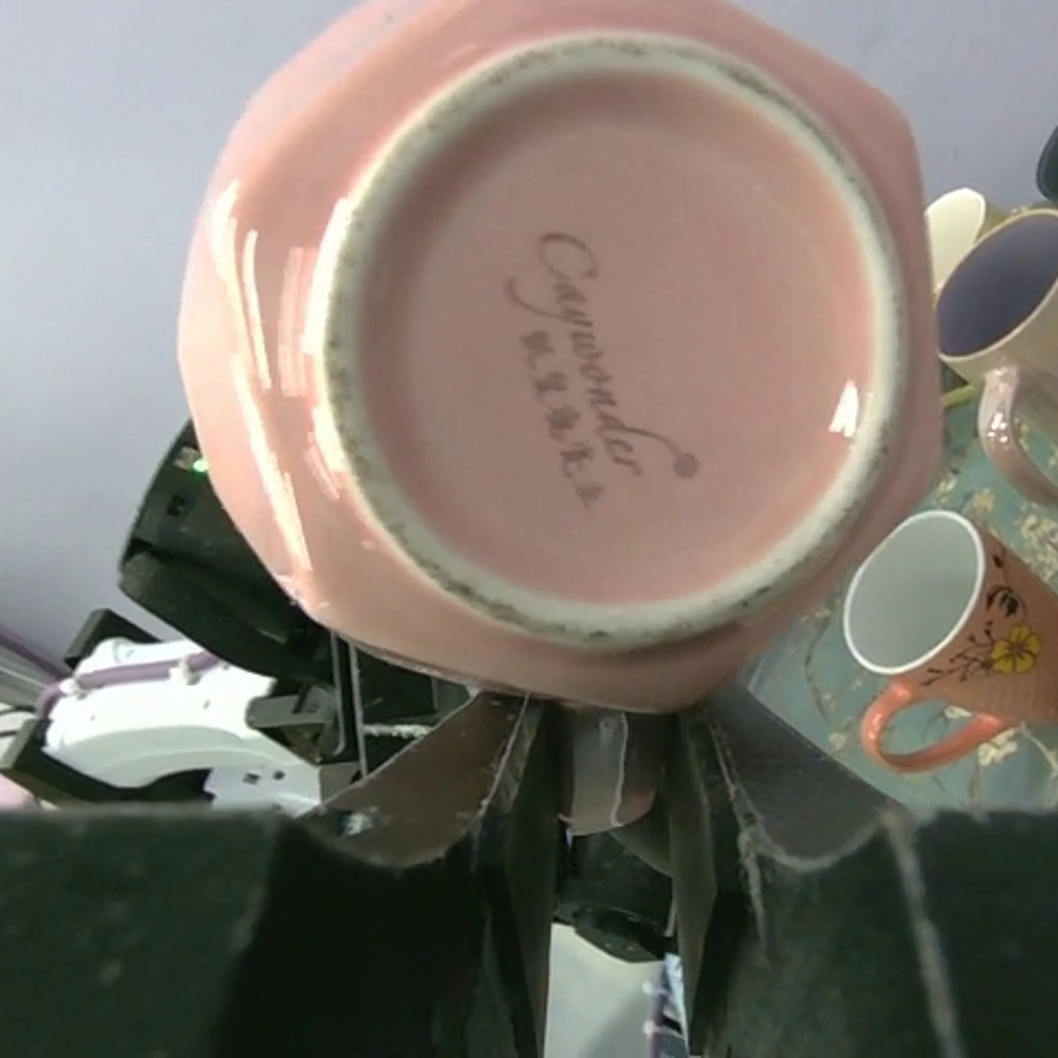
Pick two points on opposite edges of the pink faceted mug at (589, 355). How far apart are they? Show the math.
Actual span ≈ 7.1 cm
Endpoints: (181, 355), (926, 355)
Span in the image = 926 − 181 = 745 px
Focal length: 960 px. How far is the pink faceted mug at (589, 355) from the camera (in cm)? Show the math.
Depth = focal length × actual span ÷ span in the image = 960 × 7.1 ÷ 745 = 9.1 cm
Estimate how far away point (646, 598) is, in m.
0.088
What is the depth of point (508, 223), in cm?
8.3
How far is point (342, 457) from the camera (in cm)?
8.1
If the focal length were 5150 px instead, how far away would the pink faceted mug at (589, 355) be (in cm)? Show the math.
Depth = focal length × actual span ÷ span in the image = 5150 × 7.1 ÷ 745 = 49.1 cm
